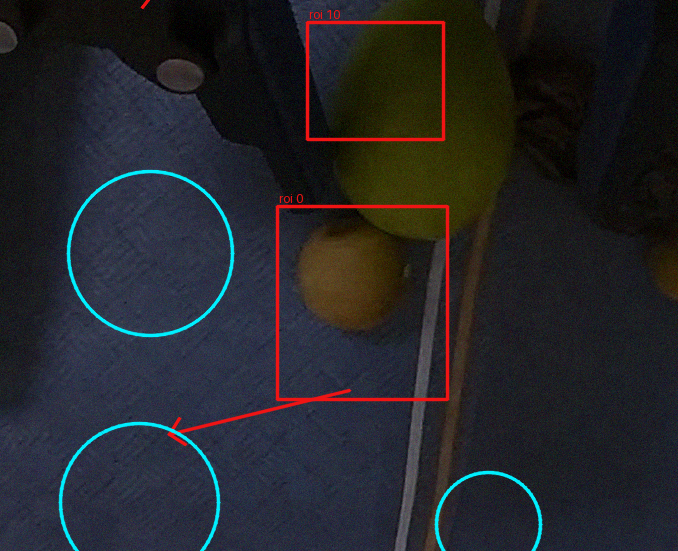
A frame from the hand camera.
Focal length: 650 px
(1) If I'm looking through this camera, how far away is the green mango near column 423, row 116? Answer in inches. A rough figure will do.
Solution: 5
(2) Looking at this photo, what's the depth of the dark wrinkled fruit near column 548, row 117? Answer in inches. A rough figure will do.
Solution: 5
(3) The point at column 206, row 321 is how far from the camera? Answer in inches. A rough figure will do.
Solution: 6
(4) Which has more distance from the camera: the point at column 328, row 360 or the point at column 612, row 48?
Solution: point at column 328, row 360
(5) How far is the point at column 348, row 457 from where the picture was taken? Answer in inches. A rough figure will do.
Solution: 7
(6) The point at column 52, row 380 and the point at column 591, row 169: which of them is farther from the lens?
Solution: point at column 52, row 380
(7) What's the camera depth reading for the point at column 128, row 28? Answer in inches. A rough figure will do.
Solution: 3
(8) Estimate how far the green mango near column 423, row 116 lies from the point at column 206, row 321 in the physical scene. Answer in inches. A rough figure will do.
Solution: 3
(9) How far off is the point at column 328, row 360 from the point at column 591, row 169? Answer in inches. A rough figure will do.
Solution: 3
